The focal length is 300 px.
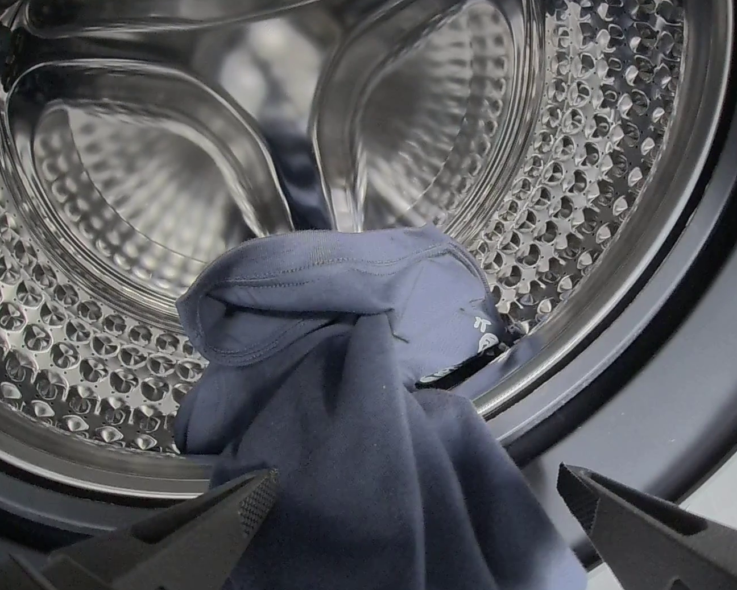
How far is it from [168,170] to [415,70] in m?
0.223

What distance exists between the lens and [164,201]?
222mm

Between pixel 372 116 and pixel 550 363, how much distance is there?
230 mm

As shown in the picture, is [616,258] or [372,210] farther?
[372,210]

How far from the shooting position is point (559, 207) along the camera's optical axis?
227 mm

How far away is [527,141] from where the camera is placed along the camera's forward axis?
0.264m

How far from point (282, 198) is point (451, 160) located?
0.590 feet

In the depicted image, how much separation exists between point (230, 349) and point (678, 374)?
191 mm

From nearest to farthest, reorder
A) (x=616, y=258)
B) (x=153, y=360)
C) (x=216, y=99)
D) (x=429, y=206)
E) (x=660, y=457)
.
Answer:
(x=660, y=457)
(x=616, y=258)
(x=216, y=99)
(x=153, y=360)
(x=429, y=206)

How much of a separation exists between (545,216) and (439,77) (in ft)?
0.542

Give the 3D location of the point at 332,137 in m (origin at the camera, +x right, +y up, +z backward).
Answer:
(-0.031, 0.128, -0.228)

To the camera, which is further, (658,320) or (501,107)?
(501,107)

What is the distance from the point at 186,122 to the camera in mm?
196

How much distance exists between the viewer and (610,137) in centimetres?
17.5

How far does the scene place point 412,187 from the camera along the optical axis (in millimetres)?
299

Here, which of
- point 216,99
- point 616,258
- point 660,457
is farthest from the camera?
point 216,99

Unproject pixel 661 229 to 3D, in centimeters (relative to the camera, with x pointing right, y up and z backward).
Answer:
(11.4, 3.0, -8.1)

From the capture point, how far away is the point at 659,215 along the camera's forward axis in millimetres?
84

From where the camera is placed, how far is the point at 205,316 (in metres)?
0.139

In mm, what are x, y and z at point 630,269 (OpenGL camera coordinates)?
(105, 13, -91)

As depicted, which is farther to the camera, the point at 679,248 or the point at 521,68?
the point at 521,68

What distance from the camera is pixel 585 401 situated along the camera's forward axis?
9.0cm

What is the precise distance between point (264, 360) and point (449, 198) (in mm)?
266
